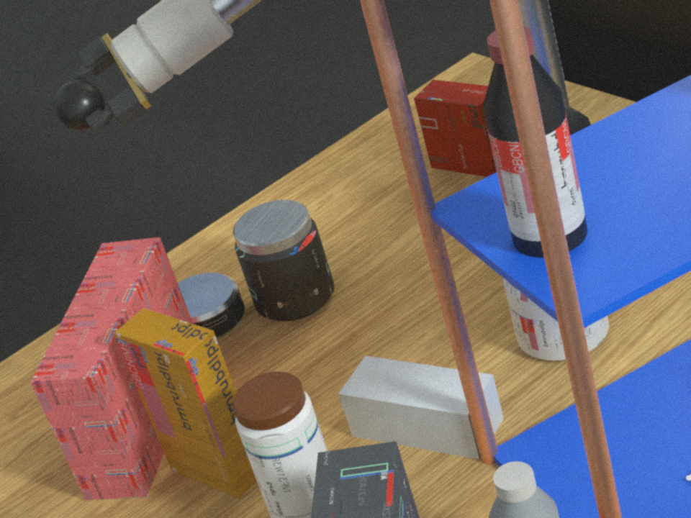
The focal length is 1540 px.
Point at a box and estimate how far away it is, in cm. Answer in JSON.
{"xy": [100, 374], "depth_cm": 135.2}
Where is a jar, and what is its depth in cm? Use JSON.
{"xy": [280, 441], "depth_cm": 124.8}
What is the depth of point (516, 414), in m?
1.39
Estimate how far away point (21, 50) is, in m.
3.91
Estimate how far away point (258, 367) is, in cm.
154.2
